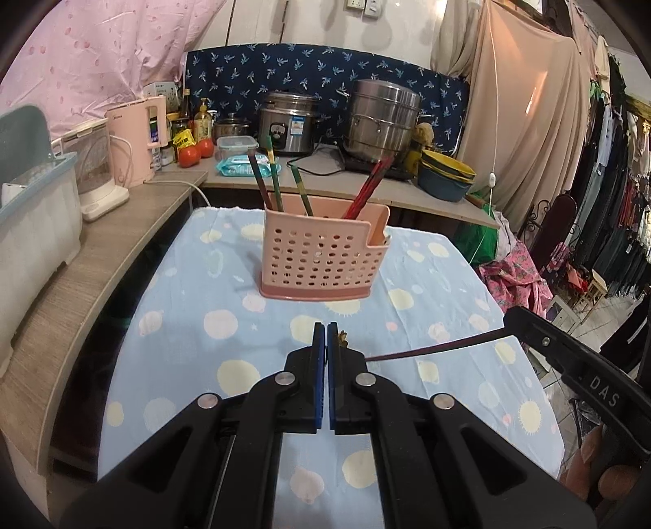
(1) Is the width of the pink perforated holder above 4in?
Solution: Yes.
(2) closest to cam between the counter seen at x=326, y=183 and the blue spotted tablecloth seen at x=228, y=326?
Solution: The blue spotted tablecloth.
(3) Work out how far the pink perforated holder is from the camera's viewpoint.
Solution: Roughly 13.8in.
